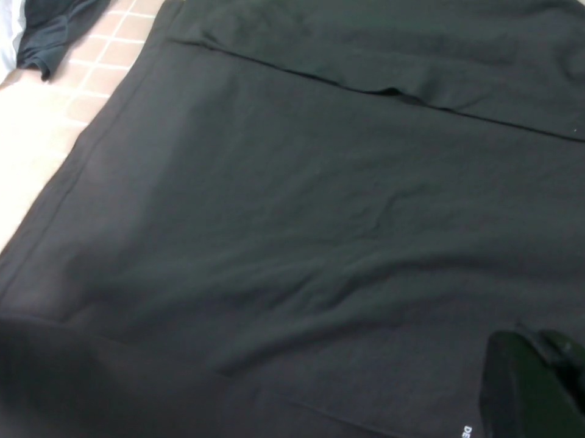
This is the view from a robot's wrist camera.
deeper of point column 571, row 310 and point column 214, row 107 ... point column 214, row 107
nearer of point column 324, row 337 and point column 195, row 177 ... point column 324, row 337
estimated depth of point column 289, row 373 (meters) ... 0.384
point column 398, row 240 z distance from camera (meters) ... 0.407
point column 571, row 310 distance from point column 398, row 240 (meters) ... 0.125
